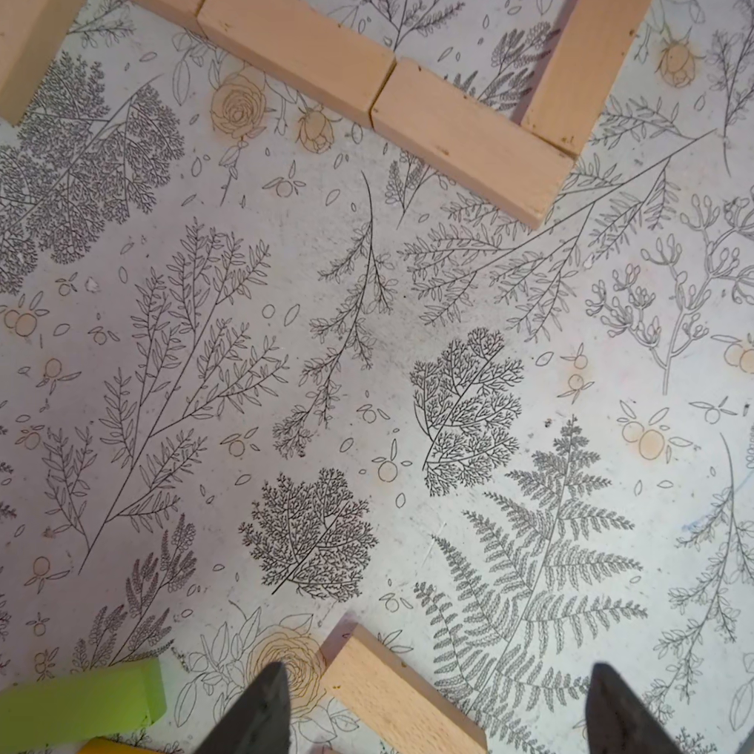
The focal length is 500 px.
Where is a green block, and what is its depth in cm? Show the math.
Pixel: (111, 700)
Opposite edges: (68, 676), (81, 739)
Apparent size = sqrt((81 - 68)^2 + (739 - 676)^2) = 64 px
Actual size: about 2.7 cm
Distance = focal length * actual size / apparent size = 500 * 2.7 / 64 = 21.1 cm
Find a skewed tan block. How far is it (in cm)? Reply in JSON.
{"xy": [38, 1], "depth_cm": 22.5}
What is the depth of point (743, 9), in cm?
23.0
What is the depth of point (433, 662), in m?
0.227
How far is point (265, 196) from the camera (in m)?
0.234
